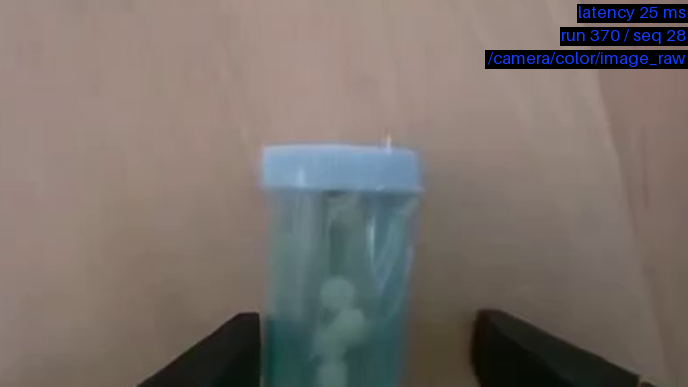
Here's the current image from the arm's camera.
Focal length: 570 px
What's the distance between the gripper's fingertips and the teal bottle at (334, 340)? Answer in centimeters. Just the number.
0.9
